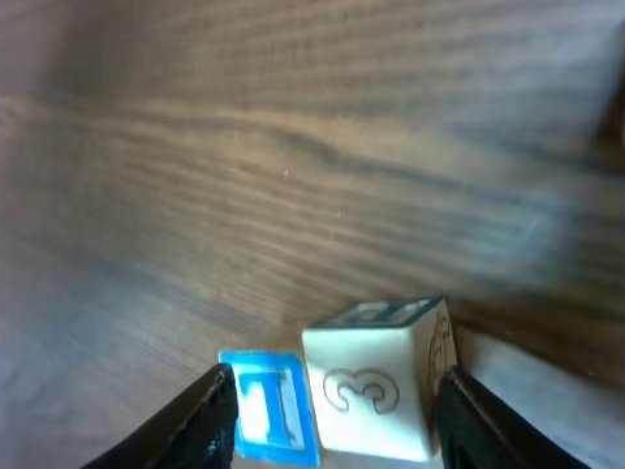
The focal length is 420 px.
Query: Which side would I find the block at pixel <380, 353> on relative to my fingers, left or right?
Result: right
